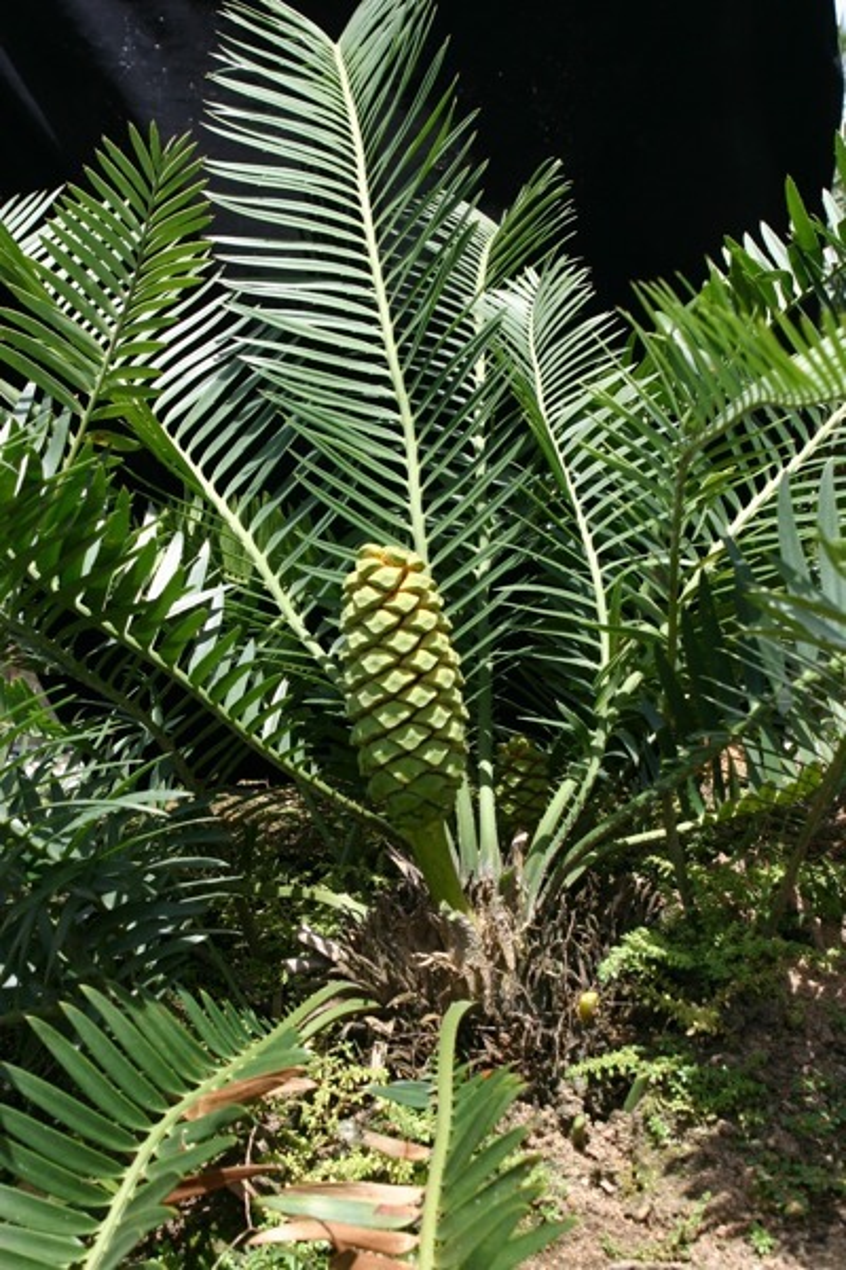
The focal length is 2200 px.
Depth of the stem at (440, 1135) from the viewer?
[1] 5.27 metres [2] 3.41 metres [3] 8.15 metres [4] 2.21 metres
4
How far does the camera sit from the dead leaf at (339, 1237)?
[1] 4.02 metres [2] 0.53 metres [3] 1.04 metres [4] 2.05 metres
4
Please tell me the depth of pixel (536, 1031) as seen from the camera.
[1] 6.89 metres [2] 4.32 metres [3] 2.70 metres [4] 1.69 metres
3
how much farther is pixel (221, 407) compared to pixel (498, 1046)
[1] 1.05 metres [2] 0.59 metres [3] 0.33 metres [4] 0.18 metres
2
Find the distance between pixel (125, 187) and the camera.
[1] 5.96 metres [2] 1.49 metres [3] 2.98 metres [4] 0.75 metres
3
